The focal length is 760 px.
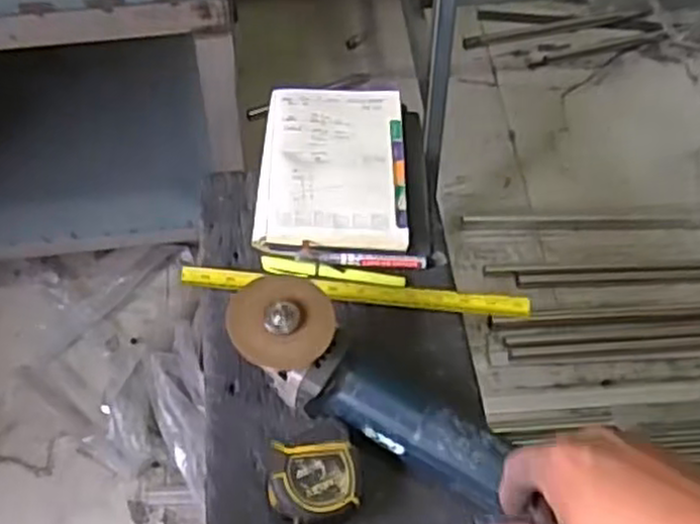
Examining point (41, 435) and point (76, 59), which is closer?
point (41, 435)

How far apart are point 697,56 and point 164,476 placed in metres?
1.184

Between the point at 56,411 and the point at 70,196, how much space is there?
32.4 cm

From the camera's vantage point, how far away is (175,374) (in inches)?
41.23

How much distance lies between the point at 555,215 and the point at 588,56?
35.8cm

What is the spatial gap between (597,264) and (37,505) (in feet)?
2.986

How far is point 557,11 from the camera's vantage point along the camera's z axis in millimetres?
1512

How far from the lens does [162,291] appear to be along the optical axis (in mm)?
1163

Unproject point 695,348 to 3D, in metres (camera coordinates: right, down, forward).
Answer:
(0.507, 0.128, 1.172)

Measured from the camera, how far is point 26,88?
1.217 meters

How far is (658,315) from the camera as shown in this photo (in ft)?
3.958

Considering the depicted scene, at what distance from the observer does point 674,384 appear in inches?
45.10

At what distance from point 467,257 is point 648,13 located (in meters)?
0.612

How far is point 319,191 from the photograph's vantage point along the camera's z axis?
30.38 inches

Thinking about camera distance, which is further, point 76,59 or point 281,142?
point 76,59

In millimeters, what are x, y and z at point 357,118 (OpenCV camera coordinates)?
(7, -155, 829)

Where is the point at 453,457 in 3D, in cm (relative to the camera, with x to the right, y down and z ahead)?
(8.0, 15.4, 61.0)

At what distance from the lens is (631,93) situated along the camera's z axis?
4.651ft

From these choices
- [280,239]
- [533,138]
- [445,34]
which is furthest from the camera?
[533,138]

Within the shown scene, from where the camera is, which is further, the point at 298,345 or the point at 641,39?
the point at 641,39

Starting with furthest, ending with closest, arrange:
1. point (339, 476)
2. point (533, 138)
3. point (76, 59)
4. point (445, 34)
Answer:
point (533, 138) > point (76, 59) > point (445, 34) > point (339, 476)

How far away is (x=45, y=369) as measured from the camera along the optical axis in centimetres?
110.1

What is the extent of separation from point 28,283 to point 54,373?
15.6 cm
